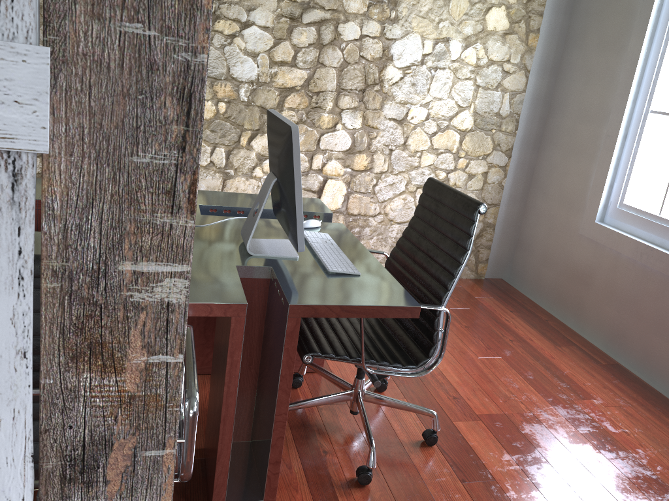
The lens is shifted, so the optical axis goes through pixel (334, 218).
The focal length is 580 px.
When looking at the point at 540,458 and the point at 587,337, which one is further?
the point at 587,337

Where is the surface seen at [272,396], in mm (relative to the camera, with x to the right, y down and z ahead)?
(-193, 559, 1808)

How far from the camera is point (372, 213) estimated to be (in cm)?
399

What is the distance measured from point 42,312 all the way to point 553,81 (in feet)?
13.2

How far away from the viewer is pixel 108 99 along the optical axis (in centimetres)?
67

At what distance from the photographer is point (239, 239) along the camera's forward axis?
2176 mm

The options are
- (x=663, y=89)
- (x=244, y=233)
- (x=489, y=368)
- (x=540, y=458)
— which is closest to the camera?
(x=244, y=233)

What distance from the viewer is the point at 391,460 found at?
2.20 meters

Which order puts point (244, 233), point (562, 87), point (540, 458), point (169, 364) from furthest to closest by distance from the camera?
point (562, 87) > point (540, 458) > point (244, 233) > point (169, 364)

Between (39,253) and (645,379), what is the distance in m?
3.08

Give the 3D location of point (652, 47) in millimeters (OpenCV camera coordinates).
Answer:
(1873, -1007, 3402)

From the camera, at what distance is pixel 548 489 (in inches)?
85.5

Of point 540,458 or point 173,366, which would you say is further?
point 540,458

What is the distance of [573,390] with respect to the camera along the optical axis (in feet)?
9.61

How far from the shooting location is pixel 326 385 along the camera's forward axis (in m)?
2.65

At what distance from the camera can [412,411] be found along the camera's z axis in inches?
91.1

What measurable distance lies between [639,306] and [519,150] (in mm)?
1400

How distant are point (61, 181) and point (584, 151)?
3682mm

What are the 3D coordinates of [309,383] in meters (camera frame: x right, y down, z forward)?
(-0.12, 0.76, 2.65)

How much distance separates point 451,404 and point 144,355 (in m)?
2.14

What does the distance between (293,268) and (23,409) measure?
1.24 metres

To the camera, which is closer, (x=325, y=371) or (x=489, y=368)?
(x=325, y=371)

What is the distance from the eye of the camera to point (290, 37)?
11.5ft
